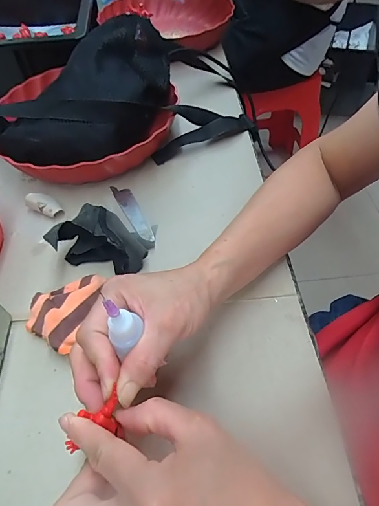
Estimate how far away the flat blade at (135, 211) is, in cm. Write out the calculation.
Endpoints: (120, 189), (150, 242)
Real size ≈ 7.1 cm
Size in pixels = sqrt((150 - 120)^2 + (242 - 189)^2) = 61 px
Focal length ≈ 360 px
Distance = focal length * real size / size in pixels = 360 * 7.1 / 61 = 41.9 cm
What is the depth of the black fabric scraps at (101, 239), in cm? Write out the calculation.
Endpoints: (80, 209), (141, 270)
Real size ≈ 8.8 cm
Size in pixels = sqrt((141 - 80)^2 + (270 - 209)^2) = 86 px
Distance = focal length * real size / size in pixels = 360 * 8.8 / 86 = 36.8 cm
